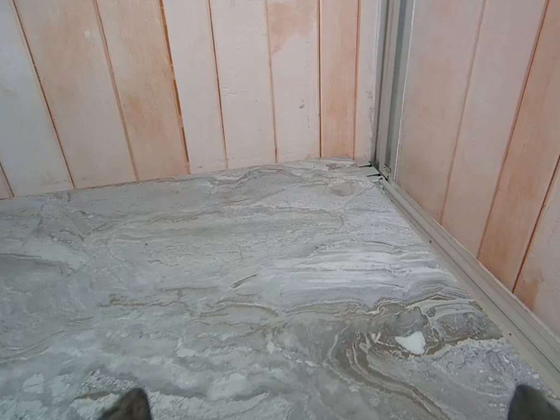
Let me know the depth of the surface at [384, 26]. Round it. ~45 centimeters
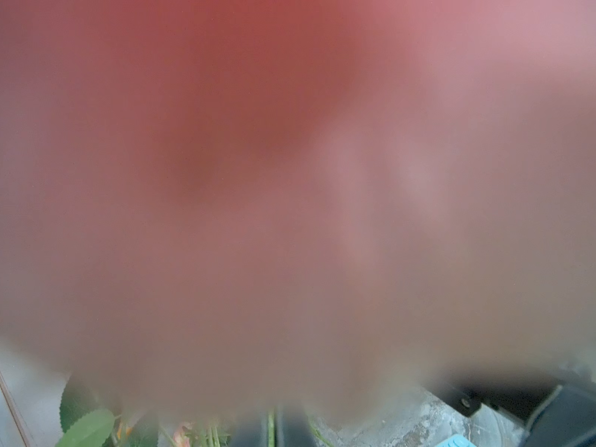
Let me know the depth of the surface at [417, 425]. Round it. ~51 centimeters
